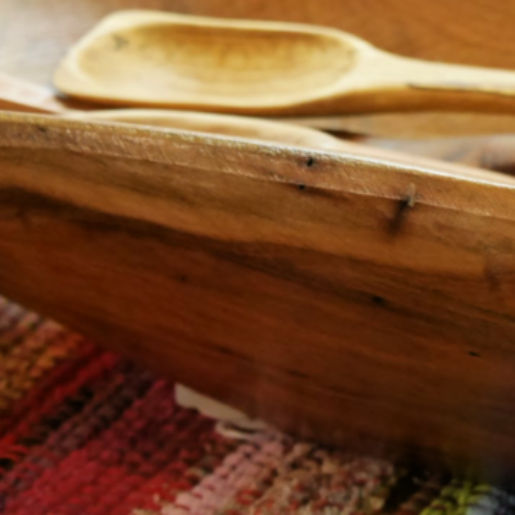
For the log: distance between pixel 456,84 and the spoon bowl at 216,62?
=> ~8.0cm.
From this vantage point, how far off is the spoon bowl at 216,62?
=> ~41.1cm.
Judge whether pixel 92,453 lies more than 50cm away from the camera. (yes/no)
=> No.
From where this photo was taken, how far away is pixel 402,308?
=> ~25.5cm.
